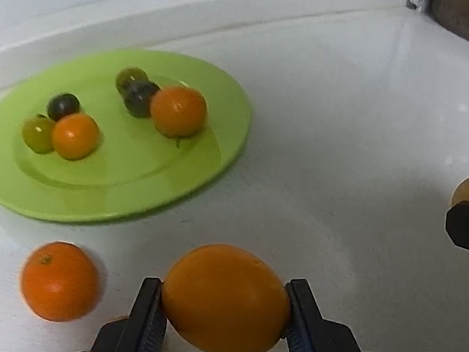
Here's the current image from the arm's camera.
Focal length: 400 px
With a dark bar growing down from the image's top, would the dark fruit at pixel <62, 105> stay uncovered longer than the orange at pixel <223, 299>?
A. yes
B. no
B.
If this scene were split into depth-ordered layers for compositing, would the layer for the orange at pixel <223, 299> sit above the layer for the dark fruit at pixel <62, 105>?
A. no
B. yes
B.
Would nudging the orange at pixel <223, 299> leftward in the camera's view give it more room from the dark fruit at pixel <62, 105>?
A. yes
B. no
B.
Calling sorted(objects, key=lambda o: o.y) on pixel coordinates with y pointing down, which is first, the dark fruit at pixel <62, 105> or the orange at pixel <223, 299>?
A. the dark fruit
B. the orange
A.
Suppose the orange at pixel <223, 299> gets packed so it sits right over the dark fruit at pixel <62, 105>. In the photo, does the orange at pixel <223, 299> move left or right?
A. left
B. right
A.
